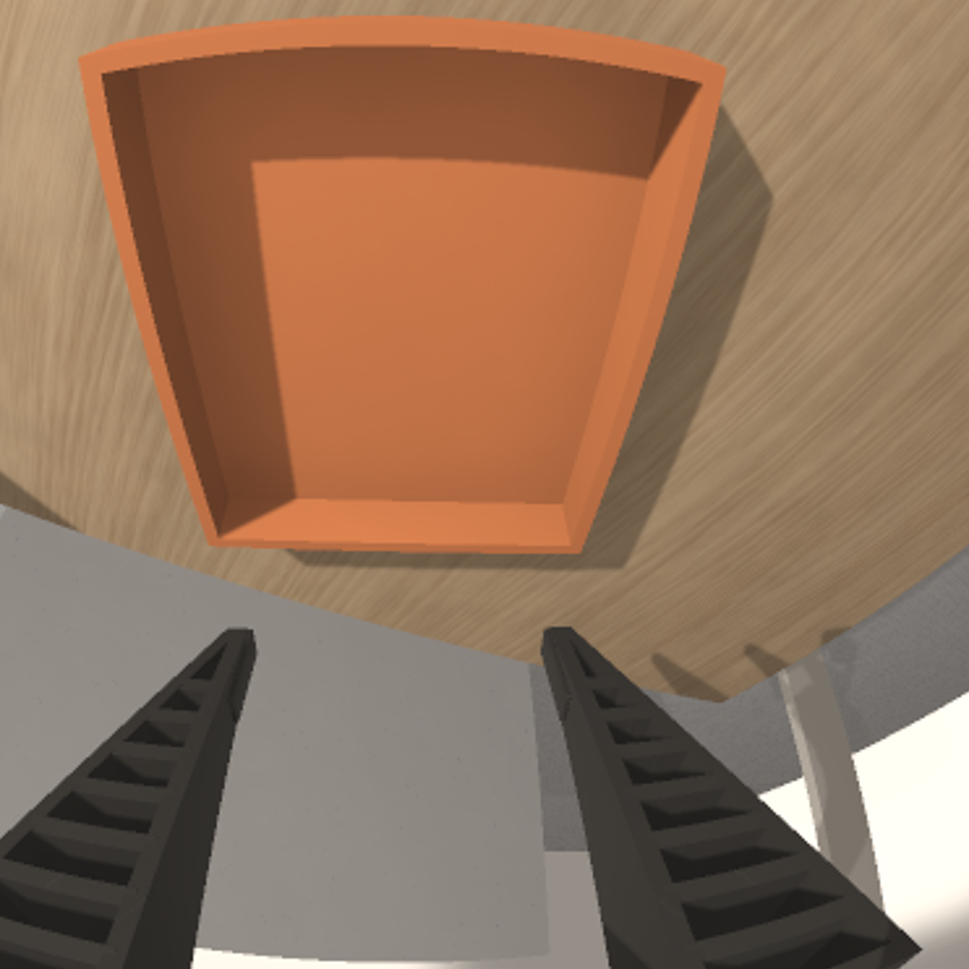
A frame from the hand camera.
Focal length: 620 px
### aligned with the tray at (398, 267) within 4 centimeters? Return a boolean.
false

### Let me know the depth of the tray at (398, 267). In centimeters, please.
Roughly 20.7 centimeters from the viewpoint.

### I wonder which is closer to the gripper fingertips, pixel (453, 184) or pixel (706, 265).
Pixel (453, 184) is closer.

